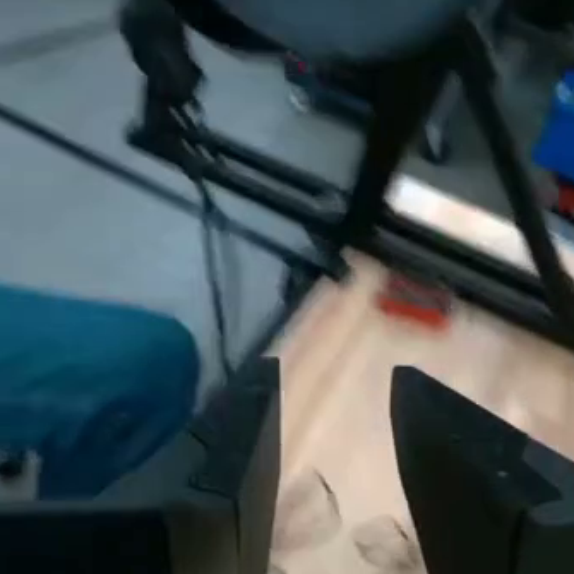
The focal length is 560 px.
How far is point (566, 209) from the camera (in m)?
1.902
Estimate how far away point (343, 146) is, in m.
2.284
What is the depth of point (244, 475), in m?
0.063
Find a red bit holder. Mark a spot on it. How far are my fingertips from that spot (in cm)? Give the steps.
Where the fingertips would meet: pixel (341, 385), depth ≈ 10.9 cm
Red bit holder: pixel (412, 298), depth ≈ 50.5 cm
Ahead = object depth − fingertip depth = 50.5 − 10.9 = 39.6 cm
Right of the fingertips ≈ 10.3 cm
Down from the fingertips ≈ -1.1 cm
Distance = √(ahead² + right² + down²) = √(39.6² + 10.3² + (-1.1)²) = 40.9 cm
